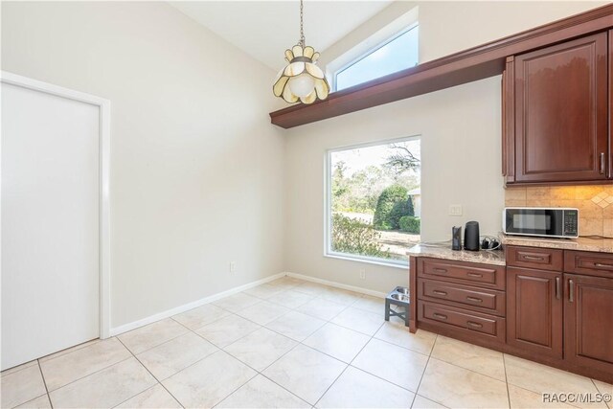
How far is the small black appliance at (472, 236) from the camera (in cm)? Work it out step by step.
Endpoints: (471, 220), (471, 251)
Actual size ≈ 30.0 cm
Size in the image = 251 − 220 = 31 px
Focal length ≈ 240 px
Depth = focal length × actual size ÷ size in the image = 240 × 30.0 ÷ 31 = 232.3 cm
